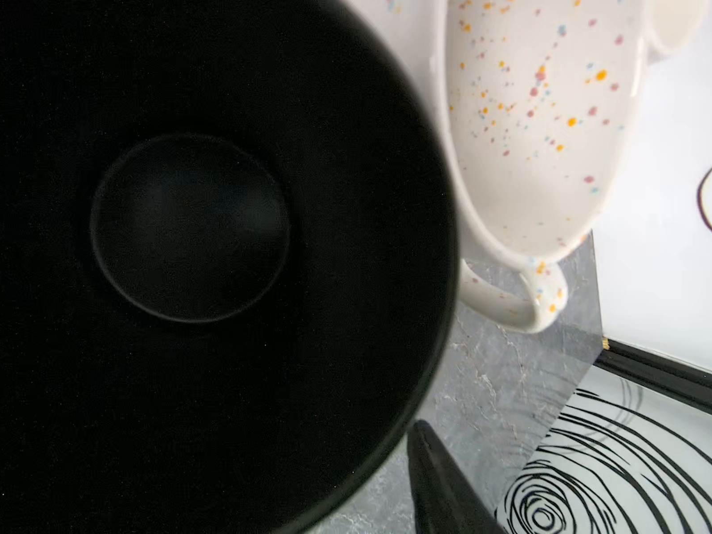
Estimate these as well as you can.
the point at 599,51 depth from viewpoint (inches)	4
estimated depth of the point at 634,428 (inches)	14
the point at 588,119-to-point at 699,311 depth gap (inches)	8
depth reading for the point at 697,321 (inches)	13
